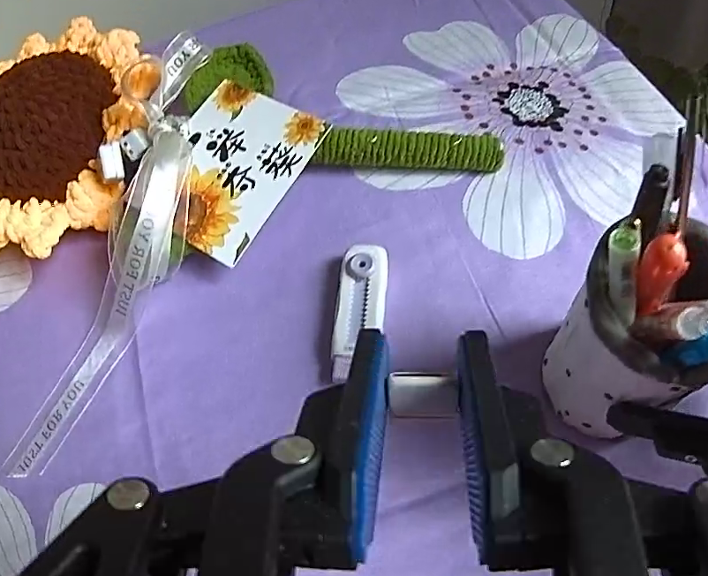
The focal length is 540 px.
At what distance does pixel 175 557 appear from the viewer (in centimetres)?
7.4

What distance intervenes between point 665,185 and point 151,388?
0.27 m

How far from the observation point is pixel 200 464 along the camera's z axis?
10.42 inches

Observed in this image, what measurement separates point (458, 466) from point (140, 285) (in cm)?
19.7

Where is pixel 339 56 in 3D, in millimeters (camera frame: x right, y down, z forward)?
(-15, -185, 410)

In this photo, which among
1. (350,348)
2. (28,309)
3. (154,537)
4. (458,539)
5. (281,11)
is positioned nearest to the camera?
(154,537)

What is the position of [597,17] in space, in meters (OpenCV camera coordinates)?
(0.450, -0.502, 0.849)

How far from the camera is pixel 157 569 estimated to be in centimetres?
7.0

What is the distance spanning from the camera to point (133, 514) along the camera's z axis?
0.237ft

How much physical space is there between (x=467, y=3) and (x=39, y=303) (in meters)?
0.43

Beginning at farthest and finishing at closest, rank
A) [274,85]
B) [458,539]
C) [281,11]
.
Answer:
[281,11] > [274,85] > [458,539]

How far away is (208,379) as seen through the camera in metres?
0.29

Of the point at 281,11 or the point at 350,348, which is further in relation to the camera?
the point at 281,11

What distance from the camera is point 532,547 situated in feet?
0.23

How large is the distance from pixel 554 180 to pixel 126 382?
0.953 ft

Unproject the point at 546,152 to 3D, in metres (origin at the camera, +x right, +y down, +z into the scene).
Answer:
(0.128, -0.089, 0.338)

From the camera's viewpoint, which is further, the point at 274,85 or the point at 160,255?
the point at 274,85

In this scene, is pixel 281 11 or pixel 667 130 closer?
pixel 667 130

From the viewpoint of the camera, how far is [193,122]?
0.34 metres

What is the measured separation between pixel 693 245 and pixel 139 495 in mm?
204

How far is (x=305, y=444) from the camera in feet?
0.28

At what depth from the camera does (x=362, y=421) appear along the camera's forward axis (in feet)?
0.31

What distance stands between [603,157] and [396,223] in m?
0.15
